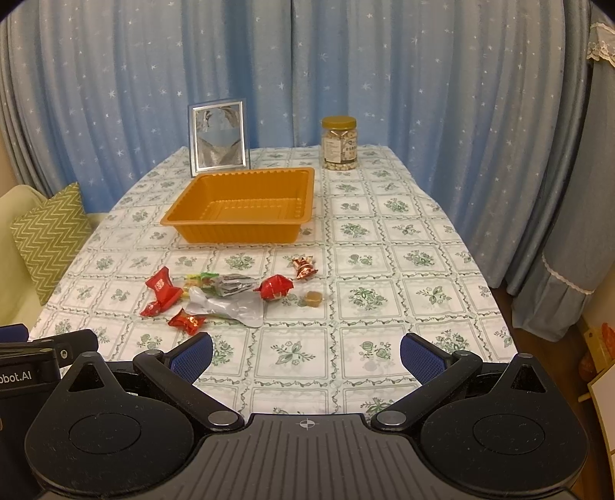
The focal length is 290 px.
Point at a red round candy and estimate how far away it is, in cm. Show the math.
Location: (275, 289)
Opposite edges: (259, 293), (292, 281)
Size in the image = √((292 − 259)² + (293 − 281)²) = 35 px
Physical size ≈ 4.5 cm
Depth = focal length × physical size ÷ size in the image = 290 × 4.5 ÷ 35 = 37.3 cm
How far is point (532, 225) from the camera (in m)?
1.101
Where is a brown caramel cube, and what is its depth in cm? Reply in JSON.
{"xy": [313, 299], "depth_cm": 39.5}
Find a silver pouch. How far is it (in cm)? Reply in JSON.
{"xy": [227, 306], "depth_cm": 37.4}
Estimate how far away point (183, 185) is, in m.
0.730
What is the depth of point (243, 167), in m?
0.746
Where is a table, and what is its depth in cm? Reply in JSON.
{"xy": [384, 239], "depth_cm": 51.2}
